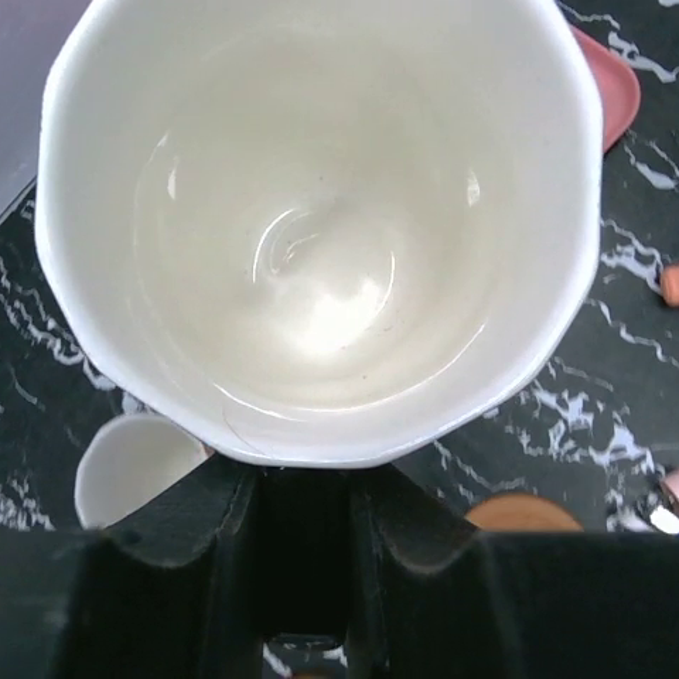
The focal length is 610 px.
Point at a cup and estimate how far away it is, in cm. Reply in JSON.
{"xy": [317, 176], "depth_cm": 11.6}
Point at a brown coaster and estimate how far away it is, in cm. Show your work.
Position in the image: (512, 509)
Edge pixels: (468, 512), (567, 512)
Span in the image = 567 - 468 = 99 px
Physical span ≈ 6.0 cm
Distance from the camera = focal length · physical span / span in the image = 610 · 6.0 / 99 = 37.0 cm
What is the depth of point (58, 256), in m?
0.091
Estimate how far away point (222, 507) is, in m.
0.084
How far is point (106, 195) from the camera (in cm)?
9.6
